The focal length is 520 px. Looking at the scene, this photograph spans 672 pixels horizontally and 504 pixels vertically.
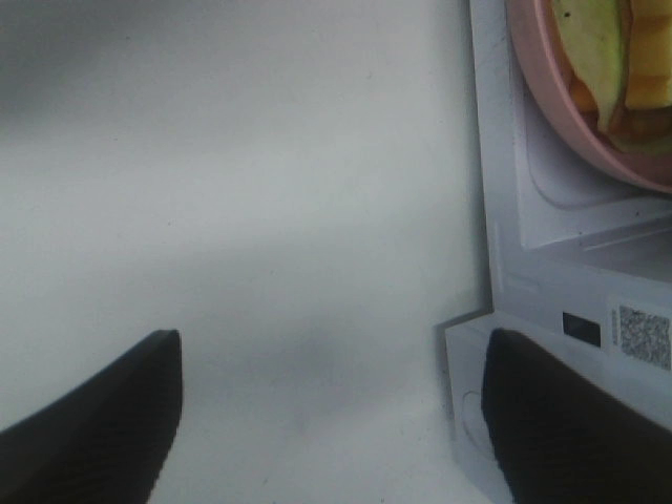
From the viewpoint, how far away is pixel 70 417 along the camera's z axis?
0.261ft

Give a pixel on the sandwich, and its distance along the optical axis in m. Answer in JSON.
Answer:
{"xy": [621, 62], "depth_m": 0.248}

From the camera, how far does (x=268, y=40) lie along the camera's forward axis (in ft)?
0.877

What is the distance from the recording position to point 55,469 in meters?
0.066

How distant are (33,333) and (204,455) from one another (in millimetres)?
107

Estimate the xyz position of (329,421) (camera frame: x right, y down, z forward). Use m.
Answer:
(-0.004, 0.111, 0.305)

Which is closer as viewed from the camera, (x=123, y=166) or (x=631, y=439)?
(x=631, y=439)

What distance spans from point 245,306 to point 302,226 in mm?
53

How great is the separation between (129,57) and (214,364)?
15.8 centimetres

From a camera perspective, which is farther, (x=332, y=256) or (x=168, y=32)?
(x=332, y=256)

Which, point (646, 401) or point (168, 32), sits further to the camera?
point (168, 32)

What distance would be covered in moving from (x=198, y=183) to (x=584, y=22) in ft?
0.651

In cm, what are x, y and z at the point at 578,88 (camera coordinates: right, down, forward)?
(11.5, -6.8, 25.2)

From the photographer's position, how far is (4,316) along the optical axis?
24.1 cm

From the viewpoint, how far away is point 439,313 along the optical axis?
32.3 cm

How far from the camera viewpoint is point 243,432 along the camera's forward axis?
0.287 meters

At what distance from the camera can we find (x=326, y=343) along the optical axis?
0.299 metres

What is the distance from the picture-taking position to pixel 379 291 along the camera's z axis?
12.10 inches
